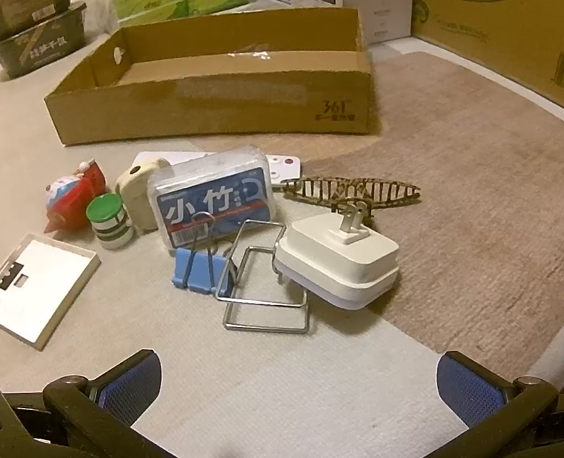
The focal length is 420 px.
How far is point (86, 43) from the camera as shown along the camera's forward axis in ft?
2.291

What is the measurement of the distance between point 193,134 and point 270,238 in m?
0.165

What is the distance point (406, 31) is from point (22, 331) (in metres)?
0.605

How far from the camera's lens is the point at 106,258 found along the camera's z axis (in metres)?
0.305

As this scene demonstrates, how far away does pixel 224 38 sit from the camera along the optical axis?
0.530 m

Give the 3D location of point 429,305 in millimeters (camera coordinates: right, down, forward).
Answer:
(92, 47, 251)

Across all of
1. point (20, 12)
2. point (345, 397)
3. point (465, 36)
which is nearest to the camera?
point (345, 397)

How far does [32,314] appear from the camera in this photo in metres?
0.268

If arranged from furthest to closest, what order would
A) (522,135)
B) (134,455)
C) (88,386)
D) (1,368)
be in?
(522,135) → (1,368) → (88,386) → (134,455)

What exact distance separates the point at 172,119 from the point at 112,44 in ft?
0.720

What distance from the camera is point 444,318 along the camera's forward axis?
0.242m

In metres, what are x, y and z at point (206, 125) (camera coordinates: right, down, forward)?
(-0.072, -0.099, 0.394)

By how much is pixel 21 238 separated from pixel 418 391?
34.3 centimetres

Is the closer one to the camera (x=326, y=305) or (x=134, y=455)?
(x=134, y=455)

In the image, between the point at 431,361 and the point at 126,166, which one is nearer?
the point at 431,361

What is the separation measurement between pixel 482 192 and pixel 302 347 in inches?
7.87

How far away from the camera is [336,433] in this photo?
202 millimetres

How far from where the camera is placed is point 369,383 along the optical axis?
0.722 ft

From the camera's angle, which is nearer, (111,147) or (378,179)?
(378,179)

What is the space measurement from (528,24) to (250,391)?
493 millimetres

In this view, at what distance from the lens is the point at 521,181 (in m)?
0.328

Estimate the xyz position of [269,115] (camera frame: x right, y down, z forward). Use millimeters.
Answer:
(-12, -104, 380)

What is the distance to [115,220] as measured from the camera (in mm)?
297
